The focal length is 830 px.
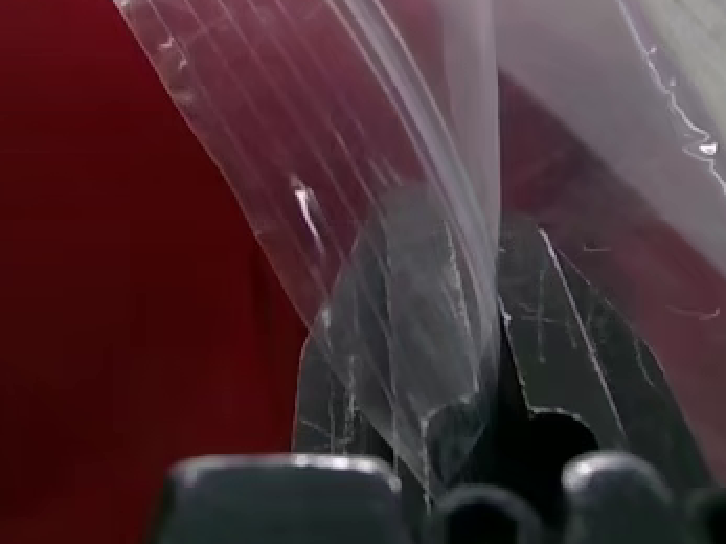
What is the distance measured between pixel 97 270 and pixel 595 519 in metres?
0.13

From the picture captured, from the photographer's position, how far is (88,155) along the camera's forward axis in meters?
0.17

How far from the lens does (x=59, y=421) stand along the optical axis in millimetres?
155

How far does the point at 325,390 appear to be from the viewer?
0.07 metres

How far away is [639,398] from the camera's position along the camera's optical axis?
0.07 m

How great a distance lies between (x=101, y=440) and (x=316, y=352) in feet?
0.31

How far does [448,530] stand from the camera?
0.06m

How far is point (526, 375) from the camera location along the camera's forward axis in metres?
0.07

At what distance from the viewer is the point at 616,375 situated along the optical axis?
0.233ft

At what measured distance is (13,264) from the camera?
0.16 metres

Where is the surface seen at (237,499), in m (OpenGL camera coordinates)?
(-0.008, -0.015, -0.058)

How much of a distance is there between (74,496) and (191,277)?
47 millimetres

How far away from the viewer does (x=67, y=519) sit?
0.15m

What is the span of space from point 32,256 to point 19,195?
1.3 cm

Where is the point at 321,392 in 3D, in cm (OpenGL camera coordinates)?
(-0.4, -1.0, -7.4)

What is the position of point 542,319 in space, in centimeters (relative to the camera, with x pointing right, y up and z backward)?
(1.6, -0.4, -7.5)

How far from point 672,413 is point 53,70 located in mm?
150
